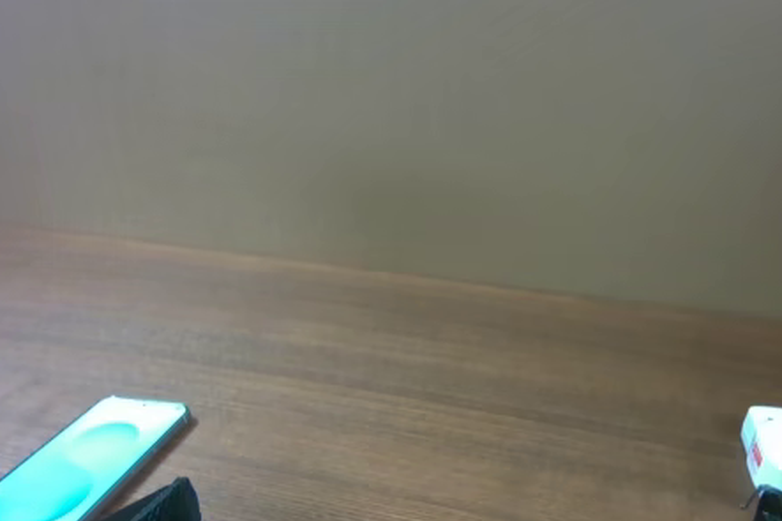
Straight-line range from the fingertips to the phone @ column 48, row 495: 342 millimetres.
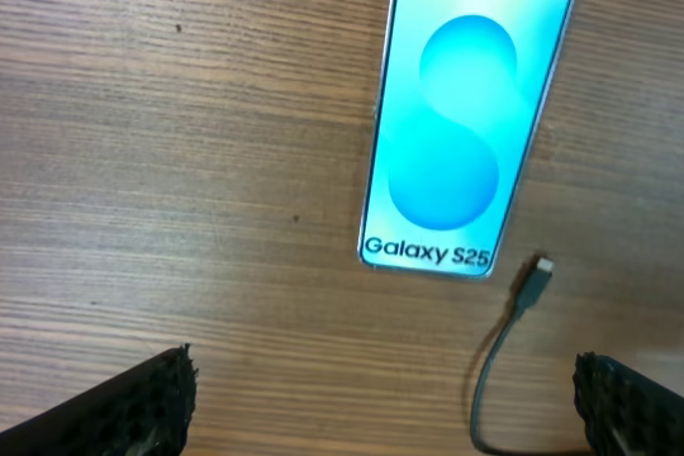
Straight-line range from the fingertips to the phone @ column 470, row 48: 133 millimetres.
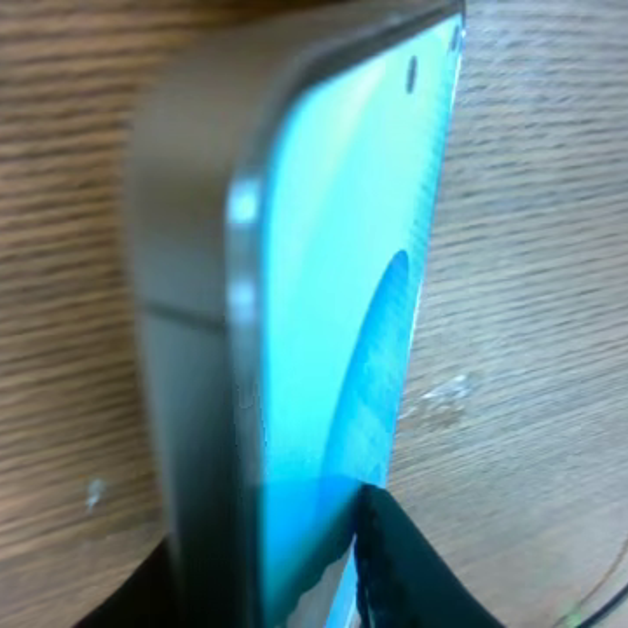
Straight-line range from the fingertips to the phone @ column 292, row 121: 64 millimetres.
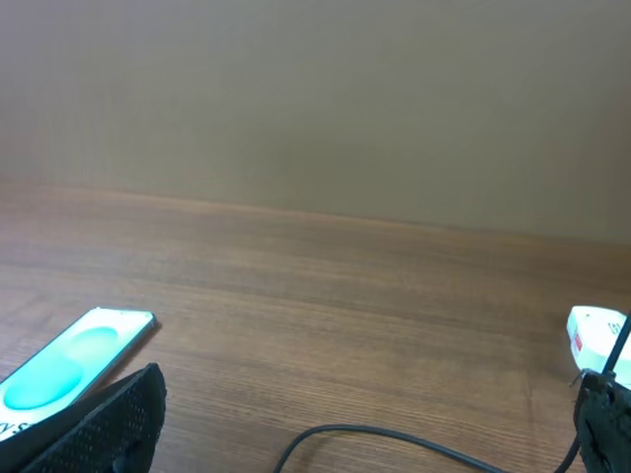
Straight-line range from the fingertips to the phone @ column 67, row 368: 348 millimetres.
